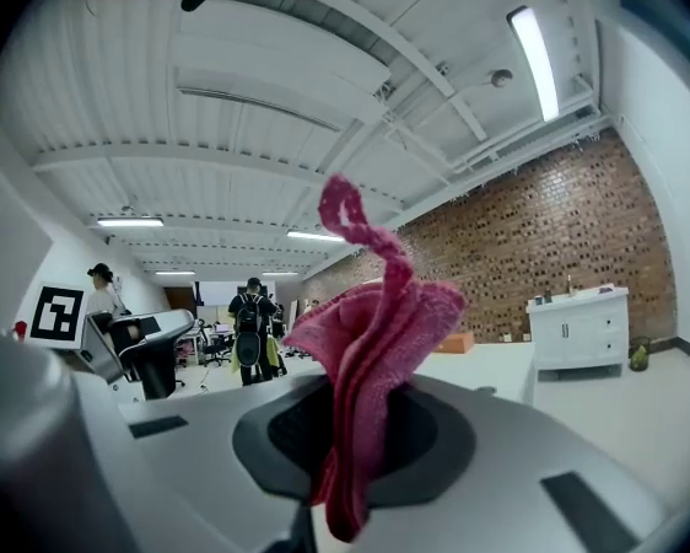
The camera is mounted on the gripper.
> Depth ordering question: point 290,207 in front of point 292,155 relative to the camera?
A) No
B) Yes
A
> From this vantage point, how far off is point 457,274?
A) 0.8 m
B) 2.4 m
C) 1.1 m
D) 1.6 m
B
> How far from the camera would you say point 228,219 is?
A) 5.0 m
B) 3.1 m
B
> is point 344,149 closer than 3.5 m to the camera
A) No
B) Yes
B
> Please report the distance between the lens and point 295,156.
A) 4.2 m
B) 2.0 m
B
